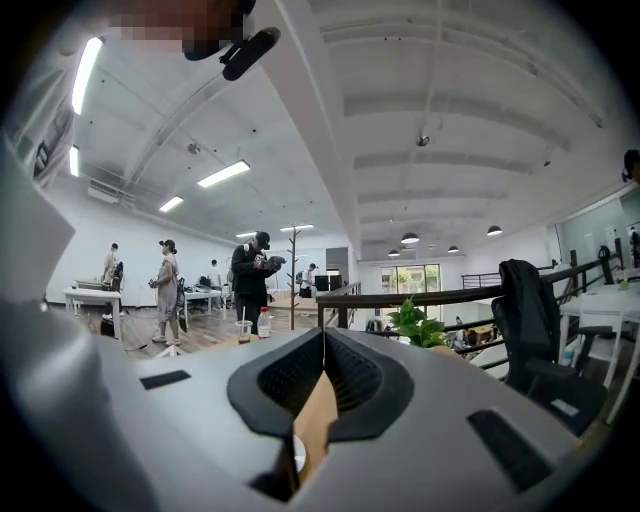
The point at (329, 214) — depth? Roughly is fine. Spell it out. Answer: Five hundred ninety-three centimetres.
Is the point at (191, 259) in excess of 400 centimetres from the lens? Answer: Yes.
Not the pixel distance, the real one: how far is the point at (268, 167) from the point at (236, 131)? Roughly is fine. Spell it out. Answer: One hundred seventeen centimetres.
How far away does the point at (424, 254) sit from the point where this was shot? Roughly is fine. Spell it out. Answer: Six hundred eighty-one centimetres.
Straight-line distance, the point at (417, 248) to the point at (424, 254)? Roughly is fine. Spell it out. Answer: Forty-nine centimetres.
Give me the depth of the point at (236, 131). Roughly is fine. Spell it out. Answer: Two hundred ten centimetres.
